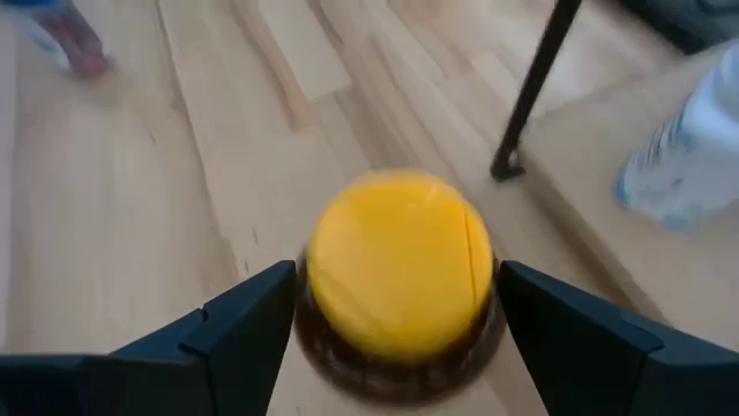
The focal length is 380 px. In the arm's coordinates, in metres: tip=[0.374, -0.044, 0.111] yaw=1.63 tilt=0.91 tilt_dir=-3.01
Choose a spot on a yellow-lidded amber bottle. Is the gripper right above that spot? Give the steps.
Yellow-lidded amber bottle: pixel (398, 277)
Spot straight below the gripper: (402, 273)
Gap right in the picture ~ -0.001 m
Gap up in the picture ~ -0.008 m
Picture right, in the arm's axes = (cos(yaw), sin(yaw)) = (cos(1.63), sin(1.63)) = (-0.059, 0.998)
Picture up, in the arm's axes = (-sin(yaw), cos(yaw)) = (-0.998, -0.059)
Move = gap right * picture right + gap up * picture up = -0.001 * (-0.059, 0.998) + (-0.008) * (-0.998, -0.059) = (0.008, -0.001) m
New position = tip + move = (0.374, -0.044) + (0.008, -0.001) = (0.382, -0.045) m
Length of the move = sqrt(0.008**2 + (-0.001)**2) = 0.008 m
Lined up (within 0.02 m)? 0.008 < 0.02, so yes
